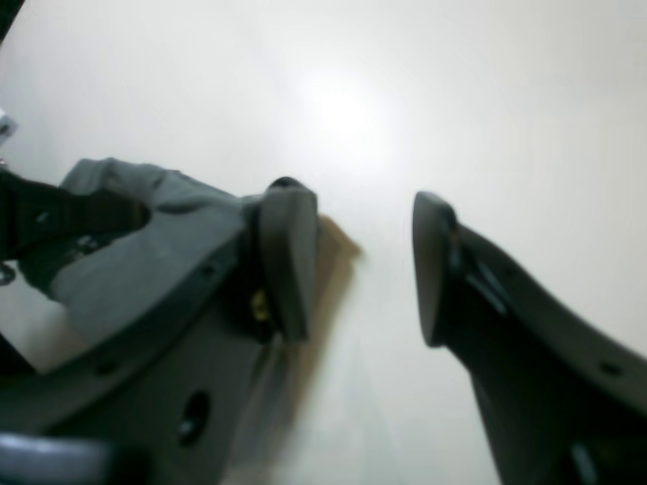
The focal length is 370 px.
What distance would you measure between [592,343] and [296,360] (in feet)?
0.69

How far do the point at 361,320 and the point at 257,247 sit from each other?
154 millimetres

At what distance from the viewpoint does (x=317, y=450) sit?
0.23 m

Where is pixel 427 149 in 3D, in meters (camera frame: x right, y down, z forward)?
(0.069, -0.062, 0.238)

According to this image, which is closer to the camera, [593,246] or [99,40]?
[593,246]

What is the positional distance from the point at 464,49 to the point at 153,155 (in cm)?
28.2

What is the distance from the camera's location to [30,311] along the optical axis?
0.40 metres

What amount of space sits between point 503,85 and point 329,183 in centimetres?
13.1

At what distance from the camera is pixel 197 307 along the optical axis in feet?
0.25

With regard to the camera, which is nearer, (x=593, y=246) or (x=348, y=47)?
(x=593, y=246)

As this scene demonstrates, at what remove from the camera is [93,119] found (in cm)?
41.6

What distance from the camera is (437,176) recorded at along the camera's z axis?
23.1 centimetres

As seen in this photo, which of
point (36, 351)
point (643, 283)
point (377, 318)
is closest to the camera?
point (643, 283)

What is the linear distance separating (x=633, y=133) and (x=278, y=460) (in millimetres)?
283

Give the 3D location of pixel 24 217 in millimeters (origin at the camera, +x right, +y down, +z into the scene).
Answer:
(-195, -17, 263)

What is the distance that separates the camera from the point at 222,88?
34.0cm

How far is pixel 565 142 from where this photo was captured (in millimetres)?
199

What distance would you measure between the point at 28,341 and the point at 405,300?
381 mm

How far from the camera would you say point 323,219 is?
26.3cm

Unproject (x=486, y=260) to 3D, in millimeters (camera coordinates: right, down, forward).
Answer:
(36, 4, 79)

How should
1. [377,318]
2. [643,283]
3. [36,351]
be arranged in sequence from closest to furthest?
[643,283], [377,318], [36,351]

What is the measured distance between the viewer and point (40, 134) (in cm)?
45.6
